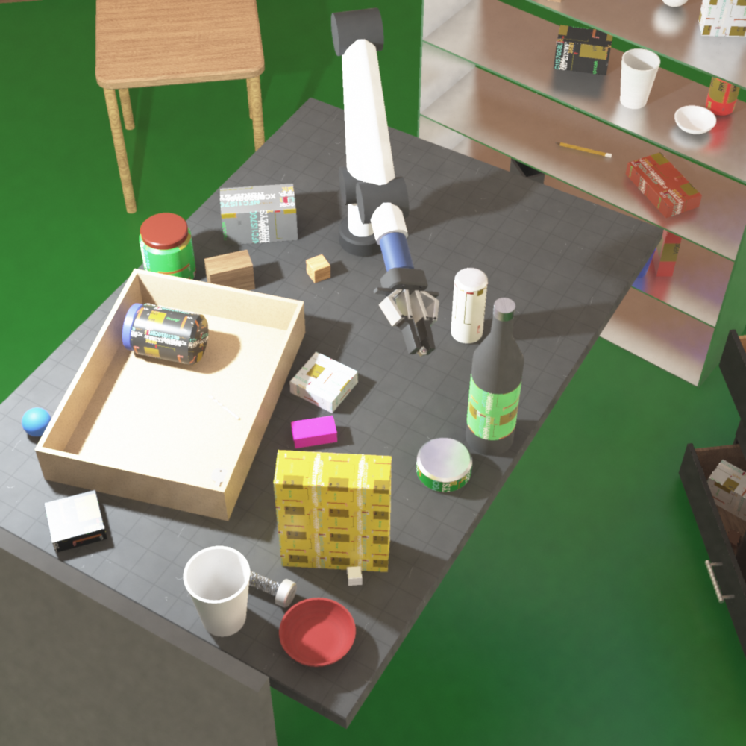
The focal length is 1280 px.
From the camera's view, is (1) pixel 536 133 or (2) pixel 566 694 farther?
(1) pixel 536 133

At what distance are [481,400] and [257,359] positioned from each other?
42.2 cm

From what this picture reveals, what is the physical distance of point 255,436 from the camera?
199.3 centimetres

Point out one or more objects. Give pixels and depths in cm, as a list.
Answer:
- can [468, 305]: 209.5 cm
- bottle [495, 385]: 188.6 cm

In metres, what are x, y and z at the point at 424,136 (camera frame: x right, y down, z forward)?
(0.135, -0.615, 3.331)

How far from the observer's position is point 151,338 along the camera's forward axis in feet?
6.834

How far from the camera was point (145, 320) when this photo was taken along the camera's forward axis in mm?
2087

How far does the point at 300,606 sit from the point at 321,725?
0.924 m

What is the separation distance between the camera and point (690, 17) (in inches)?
108.81

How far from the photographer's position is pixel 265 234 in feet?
7.598

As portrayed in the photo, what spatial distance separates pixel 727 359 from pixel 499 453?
897 mm

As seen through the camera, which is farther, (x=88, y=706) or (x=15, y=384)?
(x=15, y=384)

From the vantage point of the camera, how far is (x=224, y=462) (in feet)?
6.565

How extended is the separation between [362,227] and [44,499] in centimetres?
73.3

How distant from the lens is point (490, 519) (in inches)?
117.27

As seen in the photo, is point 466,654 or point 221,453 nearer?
point 221,453

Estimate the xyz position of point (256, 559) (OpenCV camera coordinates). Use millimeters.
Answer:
(-171, 275, 1889)

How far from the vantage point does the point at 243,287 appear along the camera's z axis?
7.353ft
